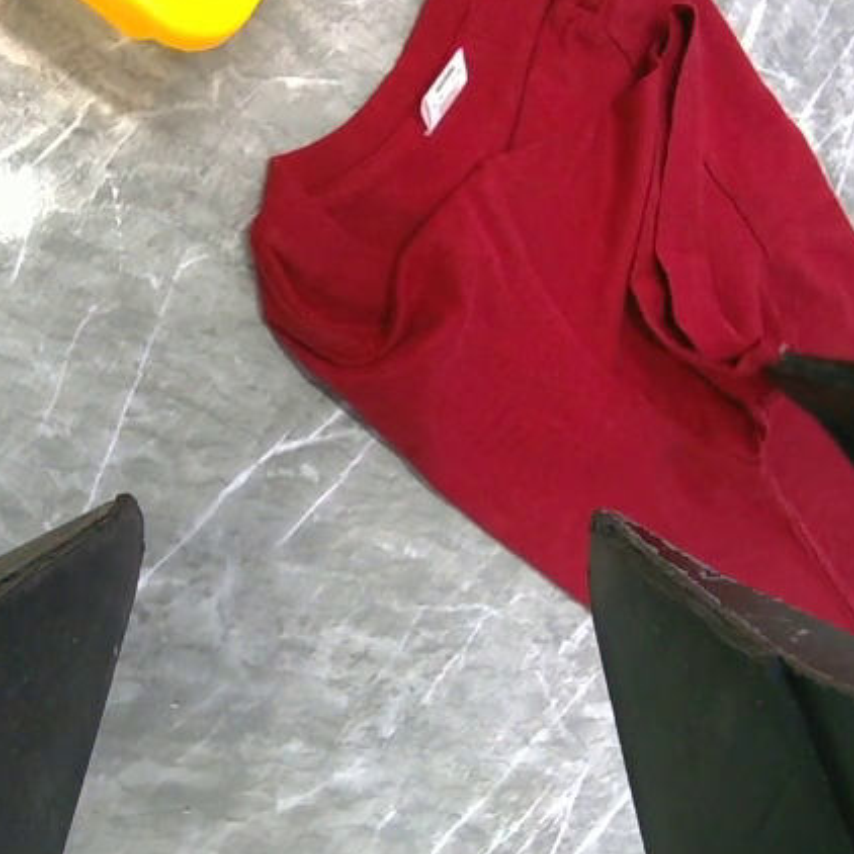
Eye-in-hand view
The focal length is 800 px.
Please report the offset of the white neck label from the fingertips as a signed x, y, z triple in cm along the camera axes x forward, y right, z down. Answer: (15.5, 2.9, -15.3)
